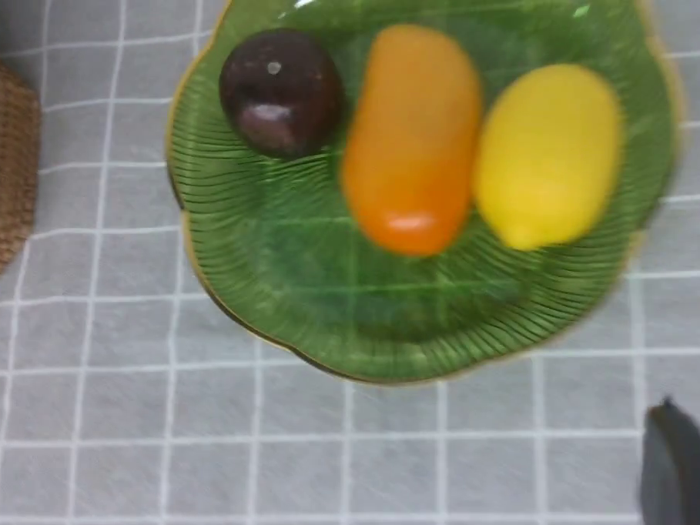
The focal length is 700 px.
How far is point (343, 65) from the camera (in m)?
0.391
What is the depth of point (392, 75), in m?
0.332
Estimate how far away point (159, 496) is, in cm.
36.0
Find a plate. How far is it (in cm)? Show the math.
Pixel: (392, 320)
Endpoints: (175, 192), (663, 192)
Size in the image = 663 - 175 = 488 px
True size ~ 23.8 cm
Distance from the camera = focal length * true size / size in the image = 700 * 23.8 / 488 = 34.1 cm
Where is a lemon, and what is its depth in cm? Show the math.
Pixel: (552, 129)
Endpoints: (533, 249), (565, 64)
Size in the image = sqrt((565 - 533)**2 + (249 - 64)**2) = 188 px
True size ~ 8.5 cm
Distance from the camera = focal length * true size / size in the image = 700 * 8.5 / 188 = 31.6 cm
